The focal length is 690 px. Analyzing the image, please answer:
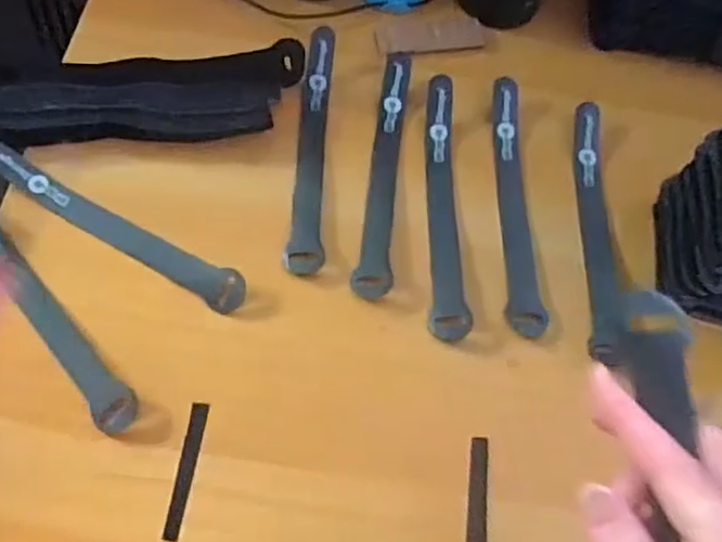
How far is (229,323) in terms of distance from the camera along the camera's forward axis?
1.410 ft

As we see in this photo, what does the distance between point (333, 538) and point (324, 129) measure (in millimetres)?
274

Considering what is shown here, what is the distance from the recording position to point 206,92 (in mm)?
499

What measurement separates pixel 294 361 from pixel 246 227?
97mm

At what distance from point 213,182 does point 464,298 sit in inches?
7.41

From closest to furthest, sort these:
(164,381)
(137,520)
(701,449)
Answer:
(701,449) → (137,520) → (164,381)

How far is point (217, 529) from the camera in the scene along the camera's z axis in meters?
0.38

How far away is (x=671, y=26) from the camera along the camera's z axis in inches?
22.45

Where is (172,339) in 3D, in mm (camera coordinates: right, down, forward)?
(-117, 42, 423)

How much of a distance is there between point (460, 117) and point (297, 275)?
183 mm

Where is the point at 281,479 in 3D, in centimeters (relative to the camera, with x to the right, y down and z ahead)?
(-4.7, 11.7, 40.3)

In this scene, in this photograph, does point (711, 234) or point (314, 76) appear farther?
point (314, 76)

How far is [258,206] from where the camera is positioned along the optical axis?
1.539 feet

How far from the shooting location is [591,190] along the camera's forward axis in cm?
51.4

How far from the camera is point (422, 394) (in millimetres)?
432

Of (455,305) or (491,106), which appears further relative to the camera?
(491,106)

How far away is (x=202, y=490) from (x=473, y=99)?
1.115ft

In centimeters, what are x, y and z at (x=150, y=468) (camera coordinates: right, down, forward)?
(-11.6, 10.7, 38.1)

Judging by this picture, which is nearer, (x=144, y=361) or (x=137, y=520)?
(x=137, y=520)

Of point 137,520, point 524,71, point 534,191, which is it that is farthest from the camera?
point 524,71

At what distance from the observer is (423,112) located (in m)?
0.52

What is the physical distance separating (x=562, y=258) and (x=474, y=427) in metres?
0.14

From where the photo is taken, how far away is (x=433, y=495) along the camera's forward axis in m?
0.41
